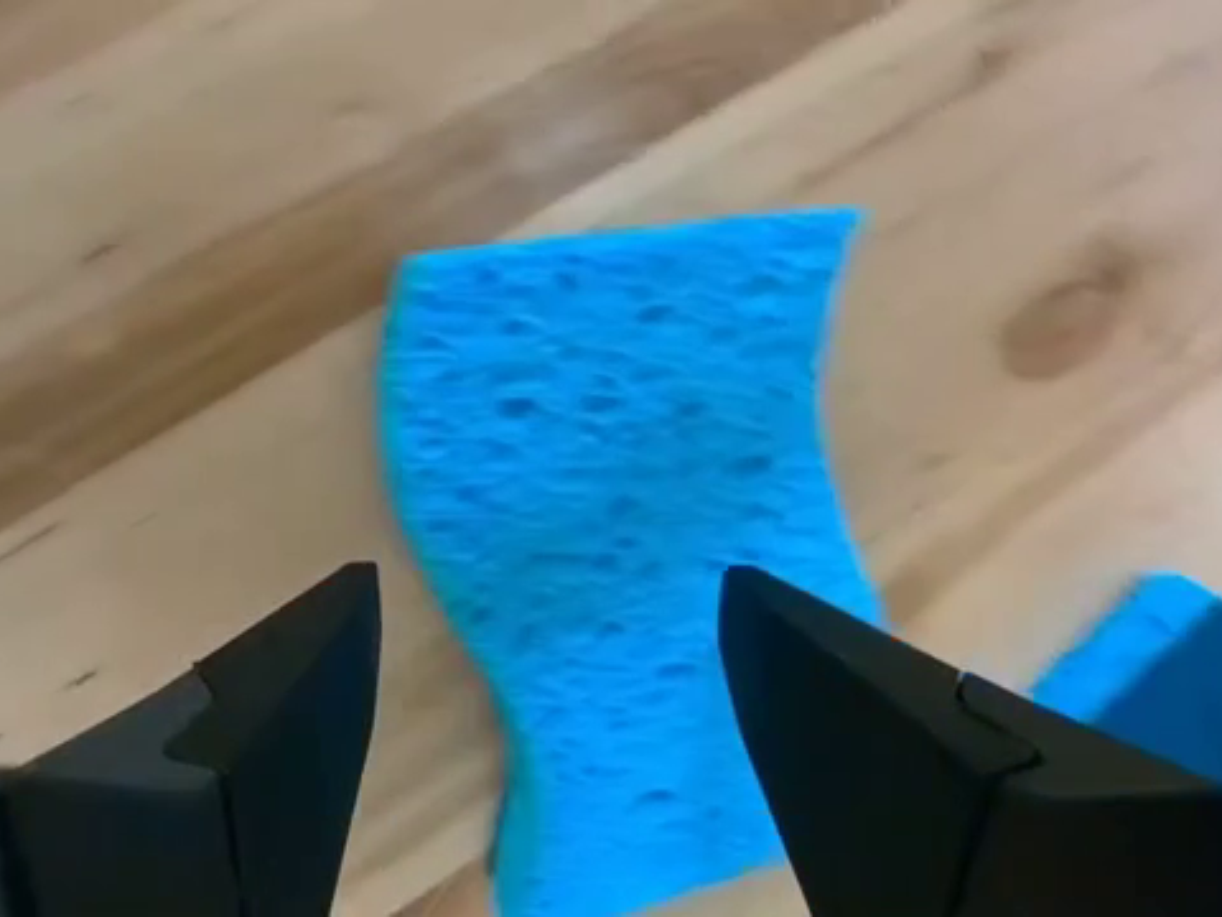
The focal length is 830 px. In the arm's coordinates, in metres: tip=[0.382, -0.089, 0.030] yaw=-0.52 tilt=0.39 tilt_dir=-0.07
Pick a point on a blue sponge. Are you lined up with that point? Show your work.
Blue sponge: at (604, 444)
Where the gripper would land: (532, 582)
Gap right in the picture ≈ 0.010 m
Gap up in the picture ≈ 0.021 m
Picture right, in the arm's axes = (cos(yaw), sin(yaw)) = (cos(-0.52), sin(-0.52)) = (0.868, -0.497)
Picture up, in the arm's axes = (-sin(yaw), cos(yaw)) = (0.497, 0.868)
Move = gap right * picture right + gap up * picture up = 0.010 * (0.868, -0.497) + 0.021 * (0.497, 0.868) = (0.019, 0.013) m
Goal = tip + move = (0.382, -0.089) + (0.019, 0.013) = (0.401, -0.076) m
Length of the move = sqrt(0.019^2 + 0.013^2) = 0.023 m
Lined up (within 0.02 m)? 0.023 >= 0.02, so no
